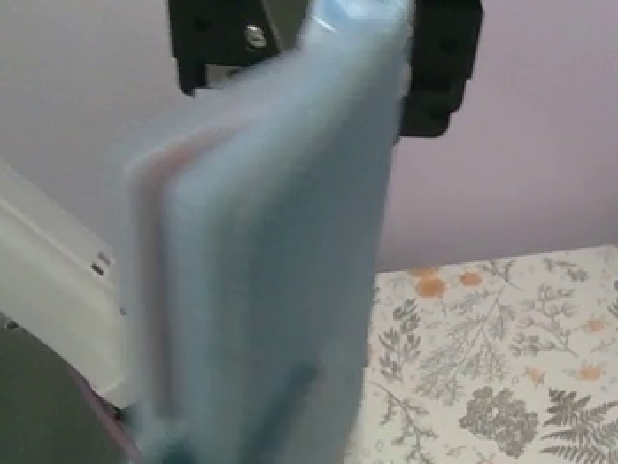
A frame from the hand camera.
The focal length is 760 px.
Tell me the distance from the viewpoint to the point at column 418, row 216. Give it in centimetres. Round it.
76 centimetres.

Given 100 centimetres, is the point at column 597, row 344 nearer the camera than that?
Yes.

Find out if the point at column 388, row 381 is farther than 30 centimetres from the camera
Yes.

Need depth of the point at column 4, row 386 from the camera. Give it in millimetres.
723 millimetres.

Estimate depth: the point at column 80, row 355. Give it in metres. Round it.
0.44 metres.

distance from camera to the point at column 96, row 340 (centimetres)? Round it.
44 centimetres.

